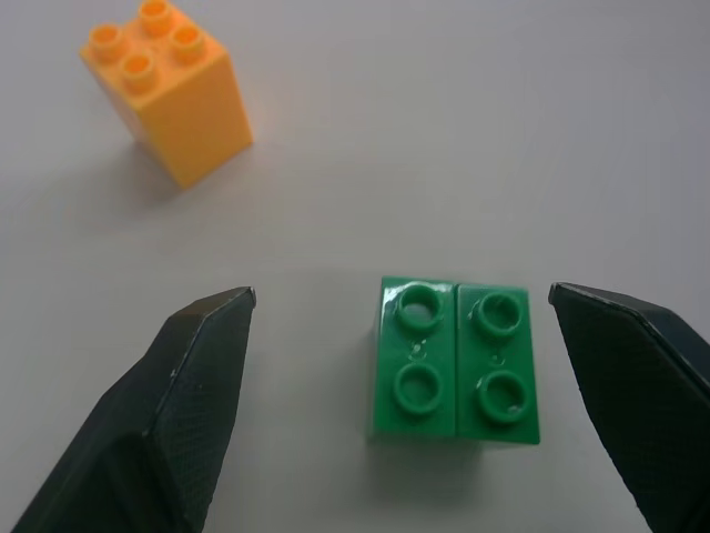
1. So how far away from us is the yellow-orange cube at (163, 72) in this picture, in meters? Format: JSON
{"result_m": 0.12}
2. What's the distance from my viewpoint to the green cube at (496, 400), in meters? Format: JSON
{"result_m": 0.09}
3. check: width of the green cube at (496, 400) < 0.03m? Format: JSON
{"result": true}
4. Need the green cube at (496, 400)'s length. (Unit: meters) Format: JSON
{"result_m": 0.03}
